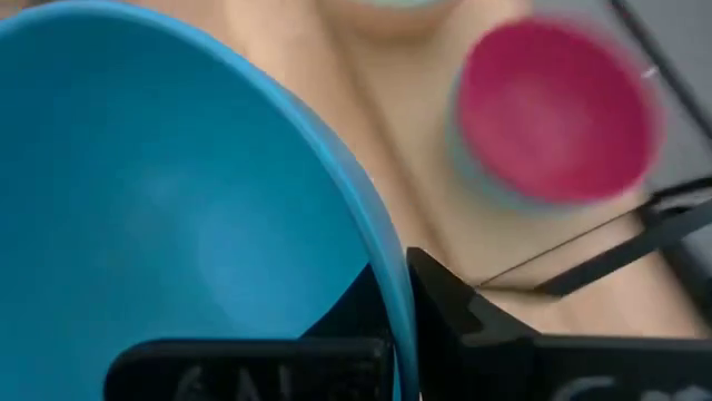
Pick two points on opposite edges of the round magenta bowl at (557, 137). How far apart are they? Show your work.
Actual span ~ 15.4 cm
Edges: (453, 108), (658, 114)
Apparent span = sqrt((658 - 453)**2 + (114 - 108)**2) = 205 px
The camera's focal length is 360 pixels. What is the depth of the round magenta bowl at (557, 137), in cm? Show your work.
Depth = focal length * actual span / apparent span = 360 * 15.4 / 205 = 27.0 cm
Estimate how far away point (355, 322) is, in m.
0.063
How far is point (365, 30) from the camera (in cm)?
36.5
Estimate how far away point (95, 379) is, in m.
0.135
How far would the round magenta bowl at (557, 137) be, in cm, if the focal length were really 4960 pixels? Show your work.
Depth = focal length * actual span / apparent span = 4960 * 15.4 / 205 = 372.6 cm
